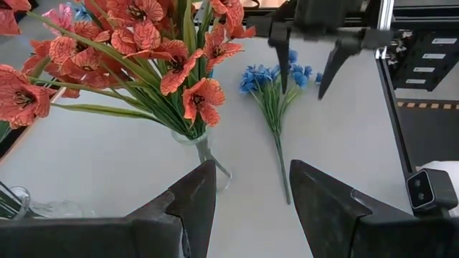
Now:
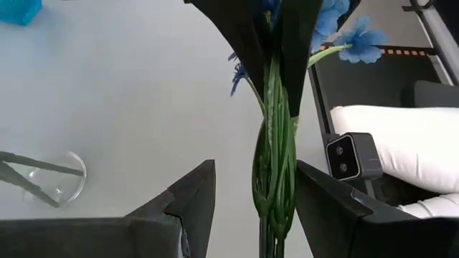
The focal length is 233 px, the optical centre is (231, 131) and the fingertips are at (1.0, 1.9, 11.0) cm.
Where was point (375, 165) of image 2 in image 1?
[450, 196]
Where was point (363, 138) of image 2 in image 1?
[439, 174]
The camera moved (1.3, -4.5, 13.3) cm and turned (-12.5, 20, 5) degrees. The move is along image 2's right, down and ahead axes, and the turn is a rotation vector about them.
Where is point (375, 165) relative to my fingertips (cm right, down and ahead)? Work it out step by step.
Same point in image 1: (450, 196)
Lens distortion: small
Corrected for the turn = (450, 196) rotated by (12.5, -20, -5) degrees = (329, 124)
Parallax in x = 329 − 375 = -46 px
Pixels from centre = 329 − 231 = 98 px
Depth = (focal length × move right − pixels from centre × move ahead) ÷ parallax = (233 × 1.3 − 98 × 13.3) ÷ (-46) = (302.9 − 1303.4) ÷ (-46) = -1000.5 ÷ (-46) = 21.8 cm
Right of the camera ≈ 13.6 cm
Down from the camera ≈ 3.3 cm
From the fingertips = (right, down, depth) − fingertips = (13.6, 3.3, 21.8) − (1.0, 1.9, 11.0) = (12.6, 1.4, 10.8) cm
Between the fingers? no
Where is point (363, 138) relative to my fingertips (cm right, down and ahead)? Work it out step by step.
Same point in image 1: (439, 174)
Lens distortion: small
Corrected for the turn = (439, 174) rotated by (12.5, -20, -5) degrees = (323, 107)
Parallax in x = 323 − 363 = -40 px
Pixels from centre = 323 − 231 = 92 px
Depth = (focal length × move right − pixels from centre × move ahead) ÷ parallax = (233 × 1.3 − 92 × 13.3) ÷ (-40) = (302.9 − 1223.6) ÷ (-40) = -920.7 ÷ (-40) = 23.0 cm
Right of the camera = (x − centre x) × depth ÷ focal length = (363 − 231) × 23.0 ÷ 233 = 13.0 cm
Down from the camera = (y − centre y) × depth ÷ focal length = (138 − 131) × 23.0 ÷ 233 = 0.7 cm
From the fingertips = (right, down, depth) − fingertips = (13.0, 0.7, 23.0) − (1.0, 1.9, 11.0) = (12.0, -1.2, 12.0) cm
Between the fingers? no
